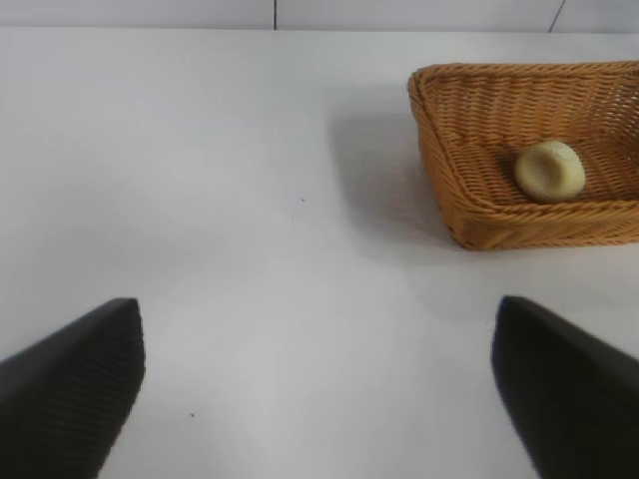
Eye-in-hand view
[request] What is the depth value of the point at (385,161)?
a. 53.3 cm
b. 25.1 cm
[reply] a.
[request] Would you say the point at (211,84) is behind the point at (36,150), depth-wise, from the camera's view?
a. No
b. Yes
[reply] b.
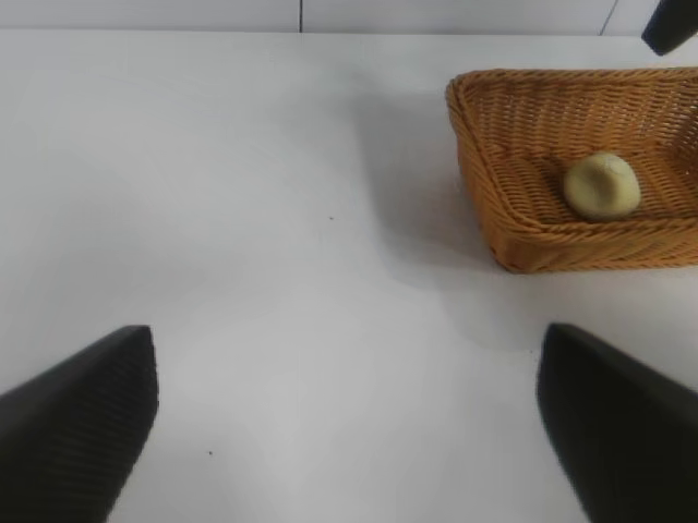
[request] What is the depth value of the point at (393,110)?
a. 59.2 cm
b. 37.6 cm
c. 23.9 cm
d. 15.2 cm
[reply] a.
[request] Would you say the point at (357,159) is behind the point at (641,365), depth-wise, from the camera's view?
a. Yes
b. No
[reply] a.
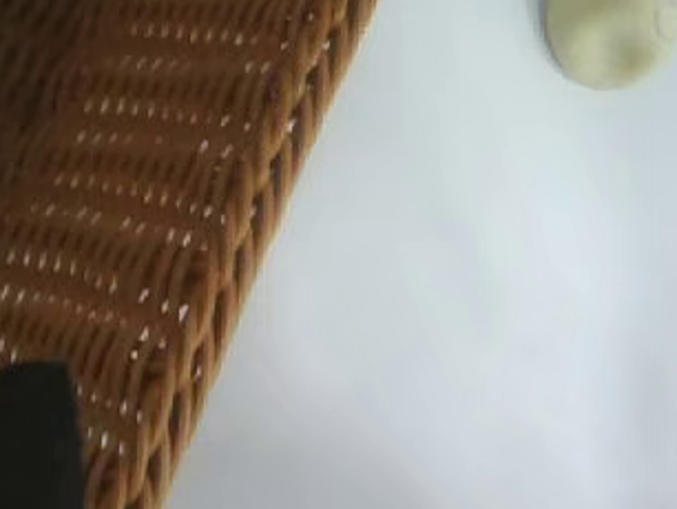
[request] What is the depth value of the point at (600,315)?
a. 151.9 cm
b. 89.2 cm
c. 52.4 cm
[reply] c.
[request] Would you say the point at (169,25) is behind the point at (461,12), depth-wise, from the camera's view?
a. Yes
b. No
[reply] b.
